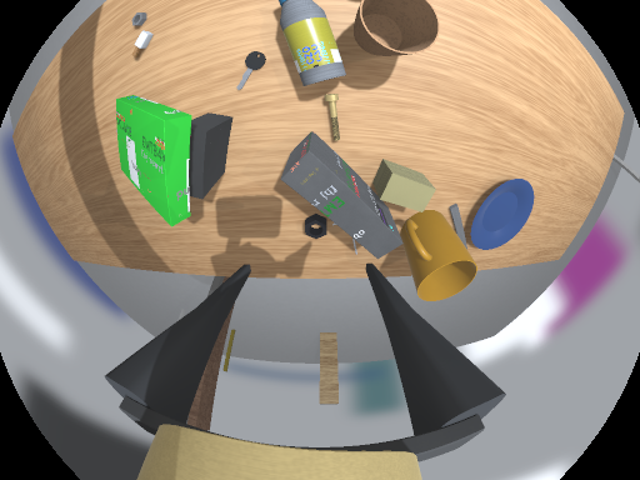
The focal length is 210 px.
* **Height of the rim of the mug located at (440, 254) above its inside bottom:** 10 cm
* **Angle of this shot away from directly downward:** 43°
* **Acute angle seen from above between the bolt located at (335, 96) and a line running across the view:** 82°
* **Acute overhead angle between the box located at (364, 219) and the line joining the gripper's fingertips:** 46°
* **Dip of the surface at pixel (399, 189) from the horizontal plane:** 0°
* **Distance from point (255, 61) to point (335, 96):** 10 cm
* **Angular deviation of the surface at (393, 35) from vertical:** 90°
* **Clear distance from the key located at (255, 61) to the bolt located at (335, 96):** 8 cm
